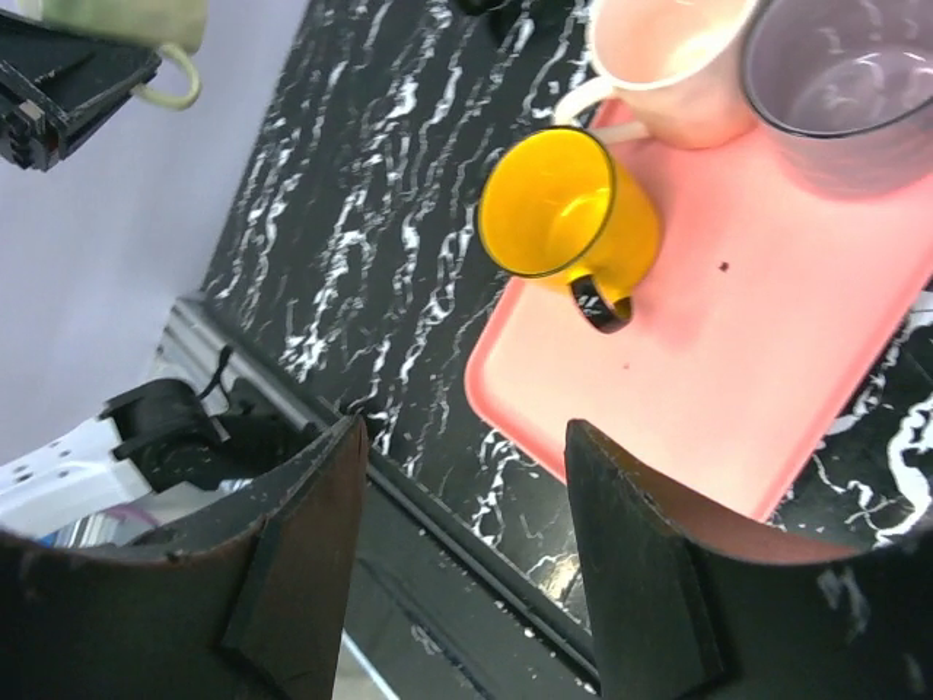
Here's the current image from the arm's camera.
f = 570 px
With 120 mm more along my pointing direction, would I still be short of the pale green mug near x=164, y=25?
yes
From the wrist camera view, is the pale green mug near x=164, y=25 on the gripper's left side?
yes
Which way should I jog the tool to line it up with the pink tray near x=779, y=288, left or right?
right
remaining gripper advance to the pink tray near x=779, y=288? A rough figure will do.
152 mm
